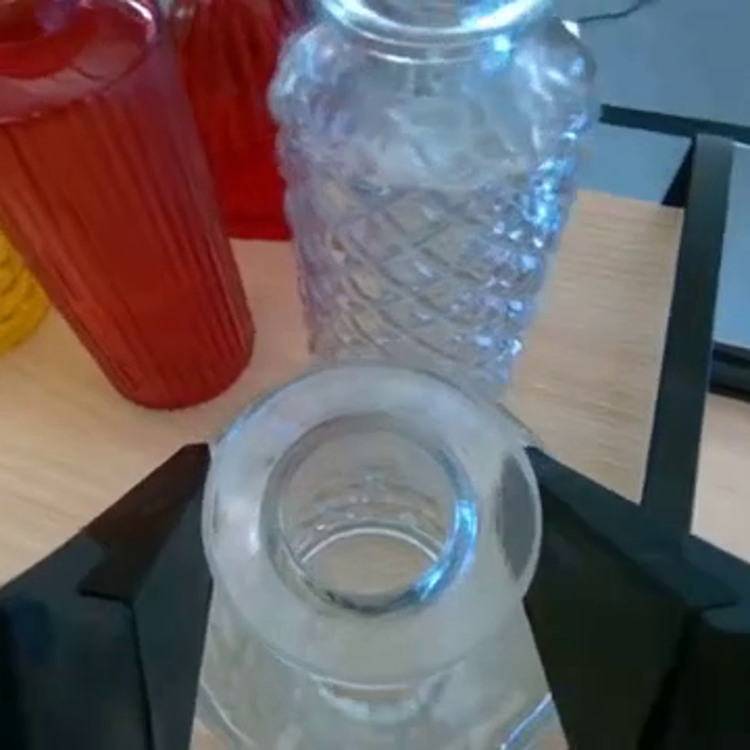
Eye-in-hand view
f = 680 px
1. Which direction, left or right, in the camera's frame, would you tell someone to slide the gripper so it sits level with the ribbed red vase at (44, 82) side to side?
left
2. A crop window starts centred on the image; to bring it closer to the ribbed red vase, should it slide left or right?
left
